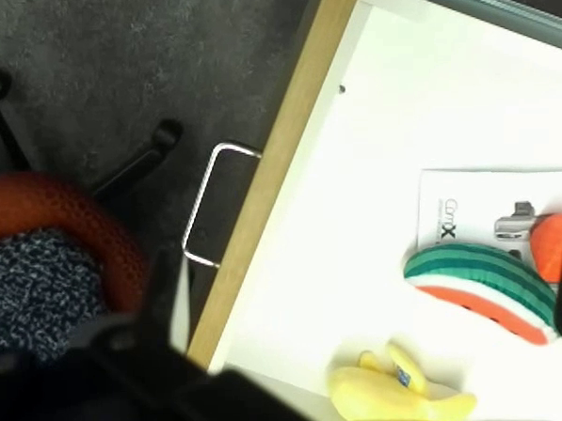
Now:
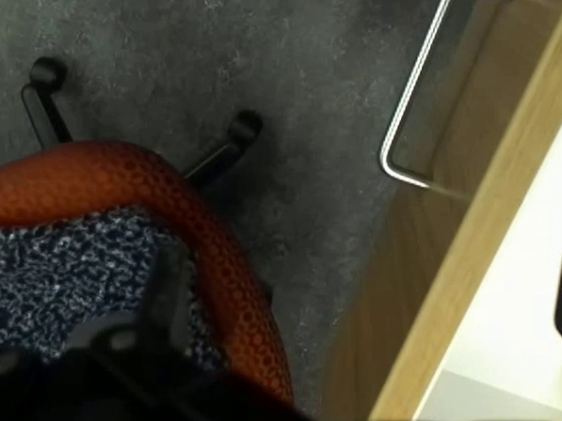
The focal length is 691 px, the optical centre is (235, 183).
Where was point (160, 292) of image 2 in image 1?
on the gripper
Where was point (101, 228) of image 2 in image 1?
[25, 248]
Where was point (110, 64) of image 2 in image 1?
[50, 75]
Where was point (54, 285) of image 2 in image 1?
out of view
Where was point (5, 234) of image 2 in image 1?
out of view
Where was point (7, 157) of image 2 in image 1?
out of view
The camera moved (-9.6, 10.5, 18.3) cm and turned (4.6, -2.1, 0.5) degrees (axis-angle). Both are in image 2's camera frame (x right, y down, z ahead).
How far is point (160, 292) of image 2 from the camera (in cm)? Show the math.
In image 1: it moves with the camera, so can't triangulate
Estimated depth ≈ 13.4 cm
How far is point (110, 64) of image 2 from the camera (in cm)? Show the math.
In image 1: (50, 75)
Lens distortion: small
Corrected for the turn = (50, 75) rotated by (-4.6, 2.1, -0.5) degrees = (78, 133)
Disparity in y = 133 - 64 = 69 px
Pixels from centre = 133 - 183 = -50 px
Depth = (focal length * move down - pixels from centre * move ahead) / disparity = (691 * 10.5 - (-50) * 18.3) / 69 = (7255.5 - (-915)) / 69 = 8170.5 / 69 = 118.4 cm
